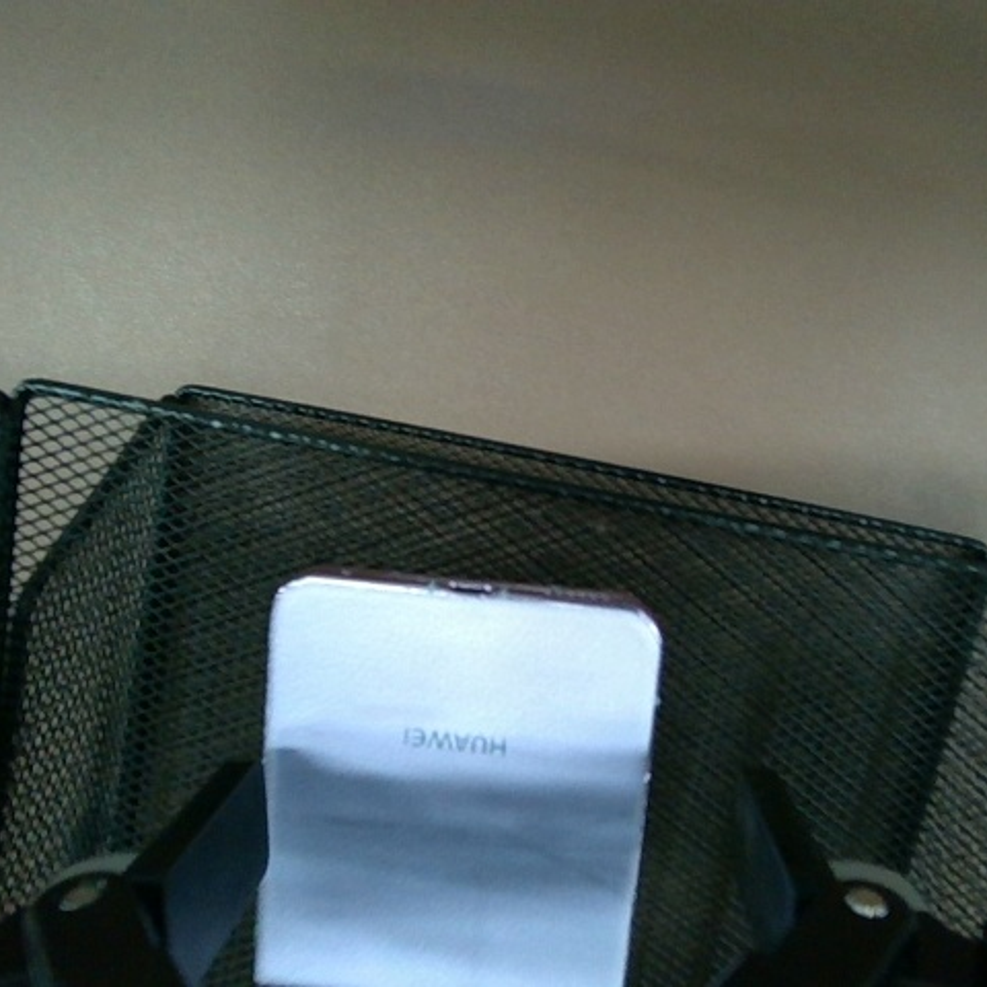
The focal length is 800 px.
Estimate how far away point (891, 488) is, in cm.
23.3
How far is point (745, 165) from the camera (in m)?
0.22
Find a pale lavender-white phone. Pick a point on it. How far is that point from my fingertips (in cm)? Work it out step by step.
Where the fingertips would meet: pixel (508, 786), depth: about 16.4 cm
Pale lavender-white phone: pixel (455, 784), depth: about 15.0 cm
Forward = object depth - fingertip depth = 15.0 - 16.4 = -1.4 cm
Right of the fingertips: about -0.9 cm
Down from the fingertips: about -0.5 cm
Distance = sqrt(forward^2 + right^2 + down^2) = sqrt((-1.4)^2 + (-0.9)^2 + (-0.5)^2) = 1.7 cm
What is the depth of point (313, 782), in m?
0.15
